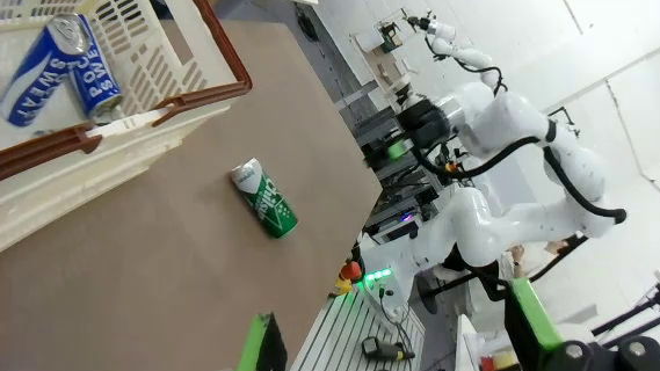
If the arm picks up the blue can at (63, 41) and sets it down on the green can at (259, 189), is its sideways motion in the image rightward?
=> yes
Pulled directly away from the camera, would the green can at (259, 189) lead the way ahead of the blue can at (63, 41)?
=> yes
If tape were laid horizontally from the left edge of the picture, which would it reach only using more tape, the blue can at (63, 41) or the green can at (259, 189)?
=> the green can
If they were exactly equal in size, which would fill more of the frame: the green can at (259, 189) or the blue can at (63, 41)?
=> the blue can
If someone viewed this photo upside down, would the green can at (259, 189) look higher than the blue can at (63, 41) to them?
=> yes
